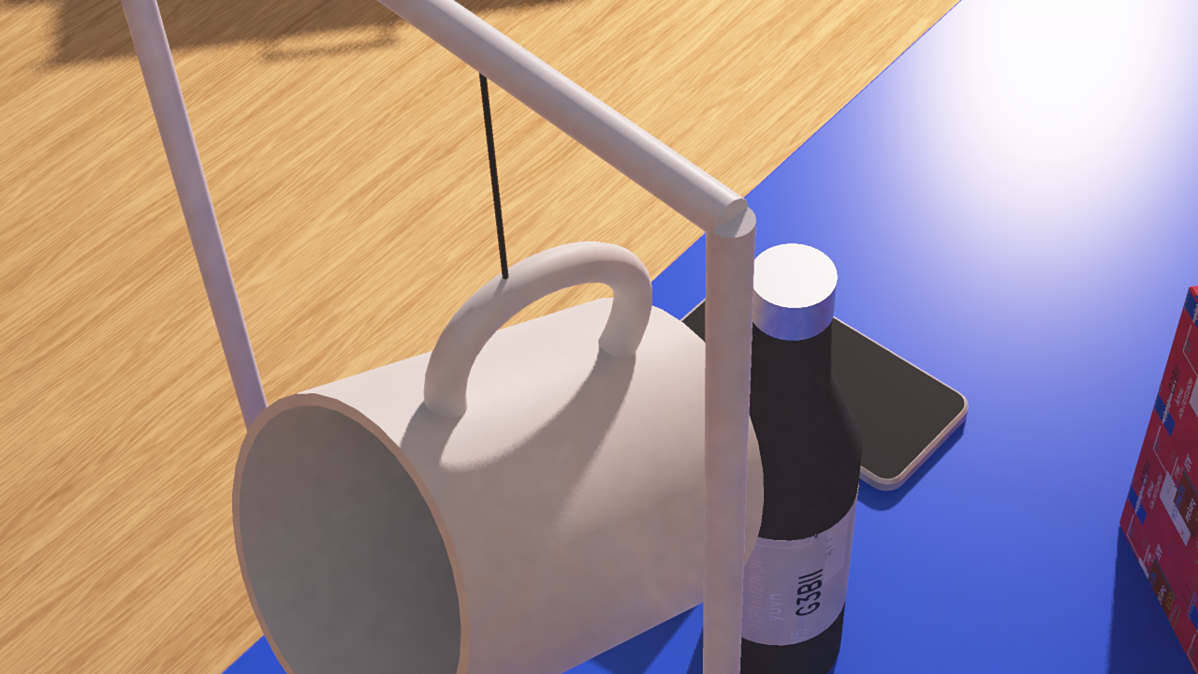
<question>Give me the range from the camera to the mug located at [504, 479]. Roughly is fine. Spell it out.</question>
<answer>Four hundred twenty-nine millimetres.</answer>
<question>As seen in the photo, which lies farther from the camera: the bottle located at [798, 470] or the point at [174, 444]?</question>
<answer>The point at [174, 444].</answer>
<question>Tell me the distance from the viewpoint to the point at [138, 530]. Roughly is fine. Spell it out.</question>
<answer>One thousand nine hundred forty millimetres.</answer>
